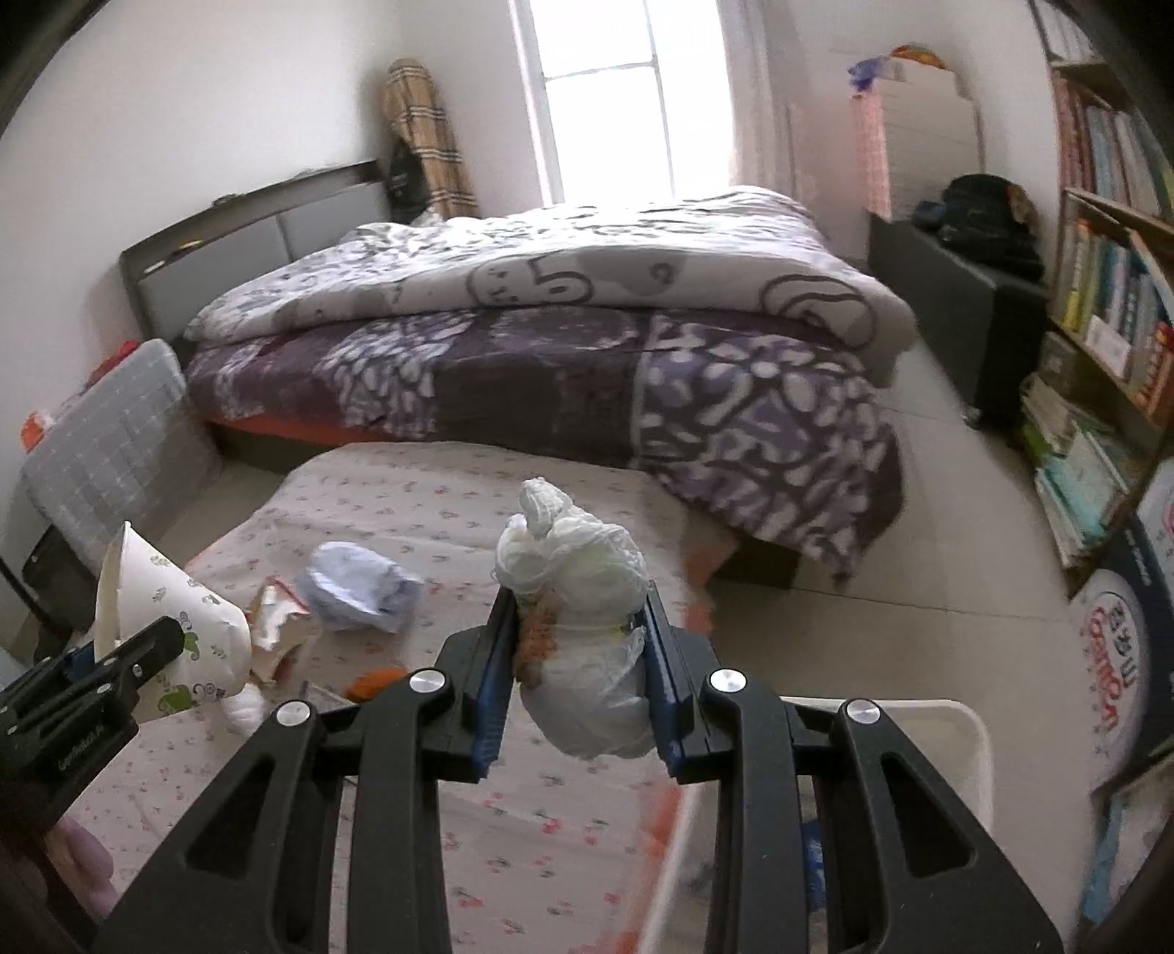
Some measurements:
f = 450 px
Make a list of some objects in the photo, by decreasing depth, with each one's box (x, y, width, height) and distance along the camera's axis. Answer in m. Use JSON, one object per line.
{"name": "black backpack", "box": [387, 131, 44, 93], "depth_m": 1.906}
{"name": "bed", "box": [123, 166, 791, 417], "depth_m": 0.453}
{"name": "torn paper cup", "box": [248, 577, 73, 108], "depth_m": 0.316}

